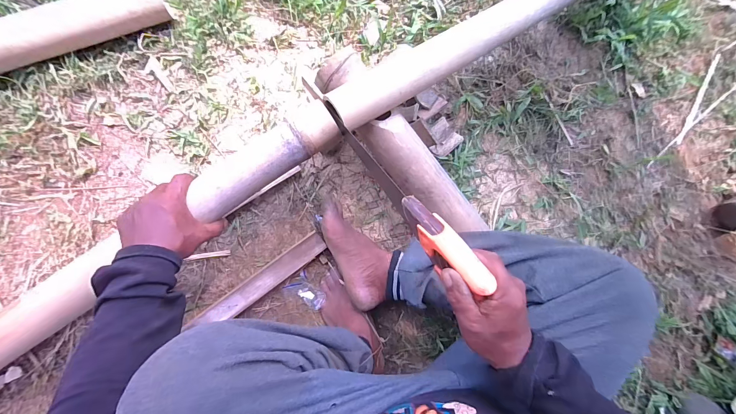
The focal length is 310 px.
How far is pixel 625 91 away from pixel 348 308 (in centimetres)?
81.8

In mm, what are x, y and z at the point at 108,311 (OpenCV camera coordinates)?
(-282, 113, 338)

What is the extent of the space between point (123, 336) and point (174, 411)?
14.6 centimetres

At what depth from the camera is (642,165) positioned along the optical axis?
0.704 meters

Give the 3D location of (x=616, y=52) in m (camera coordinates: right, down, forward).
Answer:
(0.585, -0.362, 0.732)

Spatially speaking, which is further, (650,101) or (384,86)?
(650,101)

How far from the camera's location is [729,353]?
27.69 inches

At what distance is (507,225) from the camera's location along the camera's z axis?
2.217 feet

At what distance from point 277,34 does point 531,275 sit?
65.7 cm

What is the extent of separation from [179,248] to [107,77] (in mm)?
455

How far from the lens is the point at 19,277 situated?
1.892 ft

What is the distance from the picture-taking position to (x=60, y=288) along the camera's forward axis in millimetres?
459

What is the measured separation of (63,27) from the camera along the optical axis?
1.856 feet

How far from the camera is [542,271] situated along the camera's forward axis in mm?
441

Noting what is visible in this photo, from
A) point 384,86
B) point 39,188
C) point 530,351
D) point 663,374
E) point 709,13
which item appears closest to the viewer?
point 530,351

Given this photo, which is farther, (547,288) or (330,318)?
(330,318)

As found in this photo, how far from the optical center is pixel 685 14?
2.479 ft

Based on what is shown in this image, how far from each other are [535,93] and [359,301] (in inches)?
23.06

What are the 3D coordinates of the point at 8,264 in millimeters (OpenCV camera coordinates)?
(-664, 107, 575)

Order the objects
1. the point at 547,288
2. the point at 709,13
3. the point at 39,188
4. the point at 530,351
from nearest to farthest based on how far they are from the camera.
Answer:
the point at 530,351, the point at 547,288, the point at 39,188, the point at 709,13

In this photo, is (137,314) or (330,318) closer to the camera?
(137,314)

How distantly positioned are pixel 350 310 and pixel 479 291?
0.327 metres

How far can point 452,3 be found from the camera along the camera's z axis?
2.258ft
